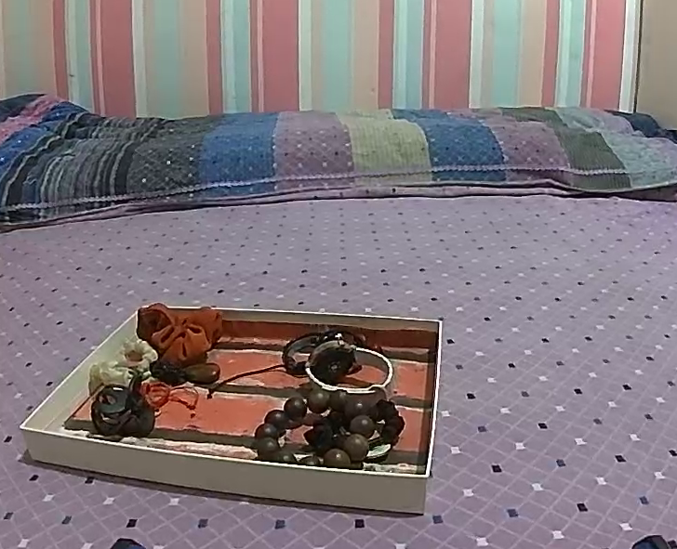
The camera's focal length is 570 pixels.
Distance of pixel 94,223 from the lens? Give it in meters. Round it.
1.15 meters.
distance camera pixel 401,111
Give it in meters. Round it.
1.65 meters.
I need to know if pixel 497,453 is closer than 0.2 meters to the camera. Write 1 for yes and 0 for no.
0
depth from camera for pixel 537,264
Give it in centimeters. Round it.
80 centimeters.
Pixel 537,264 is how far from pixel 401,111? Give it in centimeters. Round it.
97 centimeters.
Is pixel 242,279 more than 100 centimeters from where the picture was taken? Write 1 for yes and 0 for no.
0
